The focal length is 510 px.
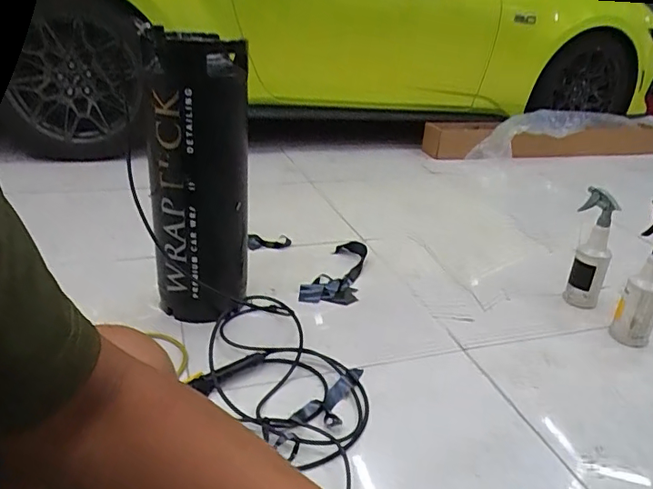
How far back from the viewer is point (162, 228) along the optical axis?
1137 millimetres

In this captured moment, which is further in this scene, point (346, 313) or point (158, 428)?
point (346, 313)

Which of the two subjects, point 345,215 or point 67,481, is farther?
point 345,215

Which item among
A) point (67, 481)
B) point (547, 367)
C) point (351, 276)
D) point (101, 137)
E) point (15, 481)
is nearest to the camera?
point (67, 481)

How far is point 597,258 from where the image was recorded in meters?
1.35

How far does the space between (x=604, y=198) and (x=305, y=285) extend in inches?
32.66

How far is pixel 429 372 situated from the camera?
43.64 inches

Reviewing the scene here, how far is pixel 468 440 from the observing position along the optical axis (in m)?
0.94

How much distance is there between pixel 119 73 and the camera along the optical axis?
7.369 ft

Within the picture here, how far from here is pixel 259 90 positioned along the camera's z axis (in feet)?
9.16

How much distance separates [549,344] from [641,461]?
1.193 ft

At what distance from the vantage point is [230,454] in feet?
0.98

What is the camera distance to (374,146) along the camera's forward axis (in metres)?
2.54

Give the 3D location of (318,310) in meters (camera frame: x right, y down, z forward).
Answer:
(-0.020, 0.172, 1.337)

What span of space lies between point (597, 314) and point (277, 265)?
882mm

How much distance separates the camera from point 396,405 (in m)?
1.03

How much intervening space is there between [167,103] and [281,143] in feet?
5.55

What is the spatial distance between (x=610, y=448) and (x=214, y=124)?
101.9cm

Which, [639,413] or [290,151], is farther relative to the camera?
[290,151]

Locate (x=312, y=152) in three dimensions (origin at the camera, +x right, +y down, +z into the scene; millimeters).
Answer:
(-71, -462, 2569)

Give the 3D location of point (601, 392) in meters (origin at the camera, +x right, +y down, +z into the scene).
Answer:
(0.574, 0.308, 1.070)

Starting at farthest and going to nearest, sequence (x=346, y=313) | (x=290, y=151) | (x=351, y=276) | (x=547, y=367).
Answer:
(x=290, y=151), (x=351, y=276), (x=346, y=313), (x=547, y=367)

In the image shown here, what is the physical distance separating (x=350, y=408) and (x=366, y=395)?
0.151 ft
